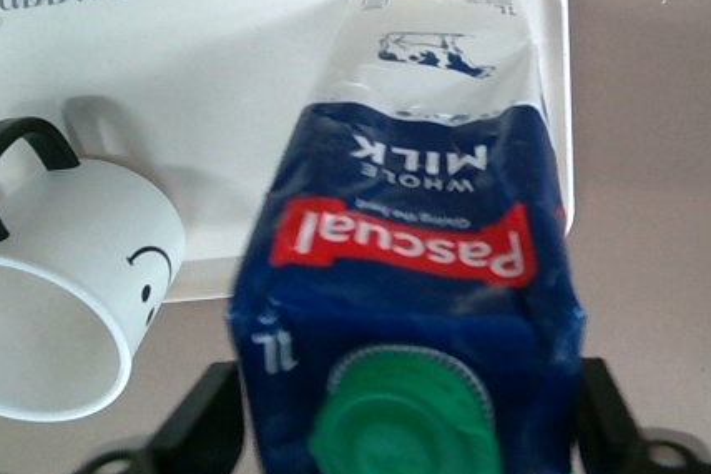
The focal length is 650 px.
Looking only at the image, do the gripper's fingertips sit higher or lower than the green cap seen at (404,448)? In the image, the gripper's fingertips appear higher than the green cap seen at (404,448).
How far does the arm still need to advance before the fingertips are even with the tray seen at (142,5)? I'd say 14 centimetres.
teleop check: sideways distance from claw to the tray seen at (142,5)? 13 centimetres left to line up with the tray seen at (142,5).
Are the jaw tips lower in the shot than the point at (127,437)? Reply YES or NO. NO.
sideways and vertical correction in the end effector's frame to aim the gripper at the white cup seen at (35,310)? In the gripper's frame, pointing the fingers straight at the white cup seen at (35,310) calls for a shift of 19 centimetres left and 4 centimetres down.
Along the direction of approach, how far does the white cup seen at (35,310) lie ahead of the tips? Close to 14 centimetres.
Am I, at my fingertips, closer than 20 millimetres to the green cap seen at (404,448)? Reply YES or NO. NO
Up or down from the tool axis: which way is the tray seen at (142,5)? To aim directly at the tray seen at (142,5), the end effector must shift, in its own frame, up.
